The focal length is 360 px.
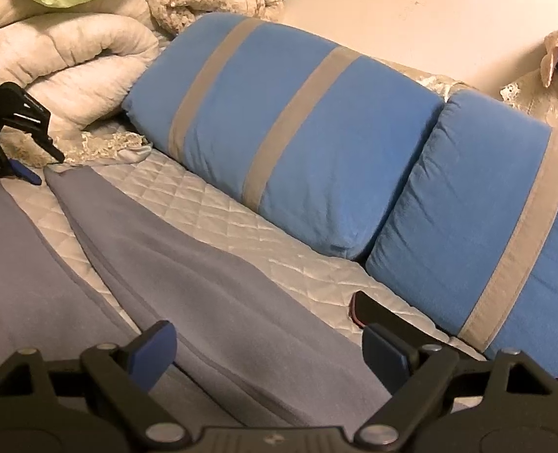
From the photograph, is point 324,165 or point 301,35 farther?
point 301,35

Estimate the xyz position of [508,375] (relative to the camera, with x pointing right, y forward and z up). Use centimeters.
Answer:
(5.5, 6.8, -3.5)

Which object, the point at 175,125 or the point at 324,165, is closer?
the point at 324,165

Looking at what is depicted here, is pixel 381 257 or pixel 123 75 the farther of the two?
pixel 123 75

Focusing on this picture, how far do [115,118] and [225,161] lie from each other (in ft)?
1.175

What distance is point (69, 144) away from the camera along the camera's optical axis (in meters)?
0.566

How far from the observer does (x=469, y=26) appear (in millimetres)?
689

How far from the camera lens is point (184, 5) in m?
0.722

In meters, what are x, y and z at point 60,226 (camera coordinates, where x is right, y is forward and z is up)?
(-0.245, 0.356, 0.002)

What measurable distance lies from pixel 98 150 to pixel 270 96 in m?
0.327

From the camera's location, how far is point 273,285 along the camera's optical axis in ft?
1.246

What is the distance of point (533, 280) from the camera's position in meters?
0.357

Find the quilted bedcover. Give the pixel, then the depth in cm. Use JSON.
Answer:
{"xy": [225, 213], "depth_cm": 55.4}

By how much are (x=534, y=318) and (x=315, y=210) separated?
1.096 ft

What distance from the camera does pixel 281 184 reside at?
0.552m

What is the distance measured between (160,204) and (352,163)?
286 millimetres

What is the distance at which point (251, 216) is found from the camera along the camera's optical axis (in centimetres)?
57.0

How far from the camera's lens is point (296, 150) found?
54.4cm
